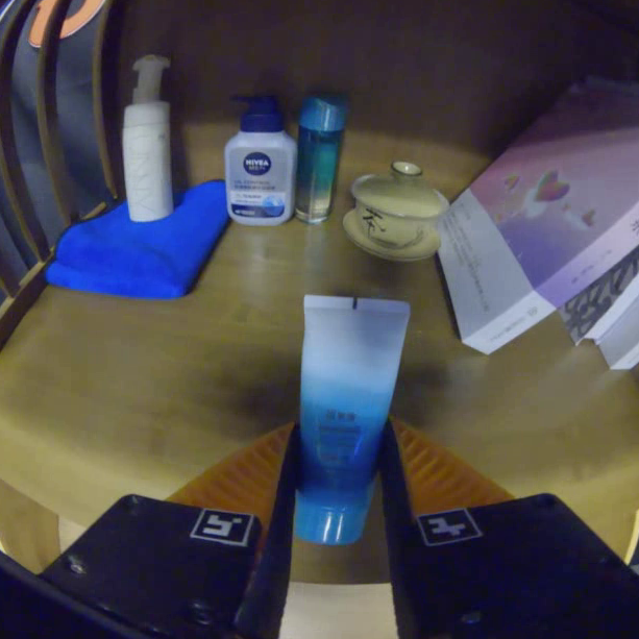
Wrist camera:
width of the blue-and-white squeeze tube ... 3 cm
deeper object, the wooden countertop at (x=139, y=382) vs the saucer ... the saucer
